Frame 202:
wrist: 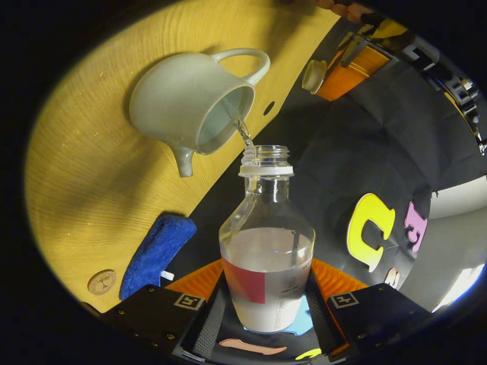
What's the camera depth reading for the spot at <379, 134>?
About 48.6cm.
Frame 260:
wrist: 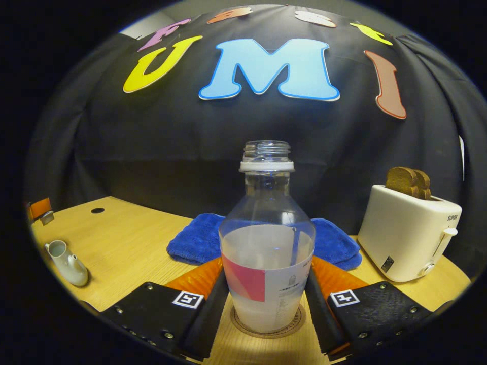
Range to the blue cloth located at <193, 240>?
Its depth is about 27.1cm.
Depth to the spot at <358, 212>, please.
Maybe 33.9cm.
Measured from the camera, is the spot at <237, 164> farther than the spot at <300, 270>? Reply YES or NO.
YES
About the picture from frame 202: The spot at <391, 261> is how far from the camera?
Looks like 43.3cm.
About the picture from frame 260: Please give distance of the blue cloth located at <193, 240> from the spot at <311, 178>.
It comes to 29.7cm.
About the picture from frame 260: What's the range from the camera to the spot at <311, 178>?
35.1cm, roughly.
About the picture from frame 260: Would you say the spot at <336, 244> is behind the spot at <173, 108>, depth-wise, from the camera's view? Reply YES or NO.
NO
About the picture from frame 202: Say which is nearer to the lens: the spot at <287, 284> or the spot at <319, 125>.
The spot at <287, 284> is nearer the lens.
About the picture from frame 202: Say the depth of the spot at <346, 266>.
It's 41.3cm away.
